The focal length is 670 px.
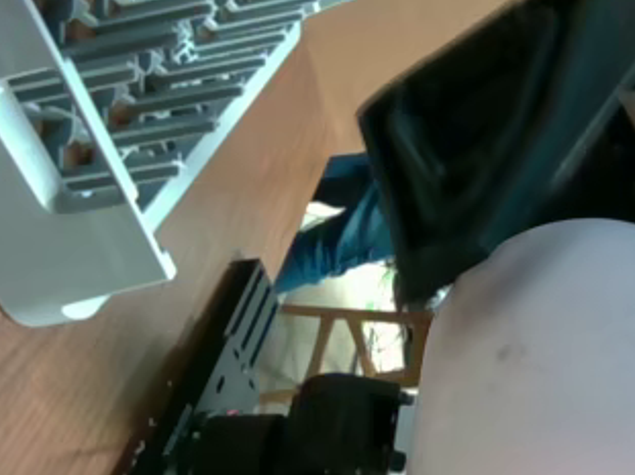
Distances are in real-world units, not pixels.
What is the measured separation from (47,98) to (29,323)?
13.7cm

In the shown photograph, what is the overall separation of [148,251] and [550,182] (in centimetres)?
26.0

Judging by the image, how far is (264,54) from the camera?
0.51 meters

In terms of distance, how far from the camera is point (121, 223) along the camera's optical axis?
323 millimetres

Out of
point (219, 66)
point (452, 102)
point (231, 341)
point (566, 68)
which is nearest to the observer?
point (566, 68)

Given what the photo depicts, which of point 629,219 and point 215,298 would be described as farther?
point 215,298

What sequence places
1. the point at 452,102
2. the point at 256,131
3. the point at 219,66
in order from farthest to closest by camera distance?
the point at 256,131, the point at 219,66, the point at 452,102

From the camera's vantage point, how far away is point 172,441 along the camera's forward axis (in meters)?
0.45

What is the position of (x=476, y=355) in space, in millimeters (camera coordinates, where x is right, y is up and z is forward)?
(23, -17, 92)

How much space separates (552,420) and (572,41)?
0.223ft

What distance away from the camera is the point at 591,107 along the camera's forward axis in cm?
10.6

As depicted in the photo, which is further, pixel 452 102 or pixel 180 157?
pixel 180 157

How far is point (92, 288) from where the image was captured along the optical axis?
1.140ft

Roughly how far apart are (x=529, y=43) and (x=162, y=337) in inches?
16.37

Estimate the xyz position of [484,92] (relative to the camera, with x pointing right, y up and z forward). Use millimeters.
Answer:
(34, 29, 133)

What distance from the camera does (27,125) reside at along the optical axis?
30.5 centimetres

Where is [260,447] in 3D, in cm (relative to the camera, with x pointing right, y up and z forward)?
(-3.6, -13.5, 42.2)

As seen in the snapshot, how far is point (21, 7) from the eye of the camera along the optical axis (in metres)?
0.27

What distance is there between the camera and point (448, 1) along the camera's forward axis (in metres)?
0.79

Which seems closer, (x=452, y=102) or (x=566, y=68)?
(x=566, y=68)

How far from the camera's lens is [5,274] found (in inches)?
13.77

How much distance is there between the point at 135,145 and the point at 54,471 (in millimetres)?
193

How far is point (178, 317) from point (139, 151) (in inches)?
6.29
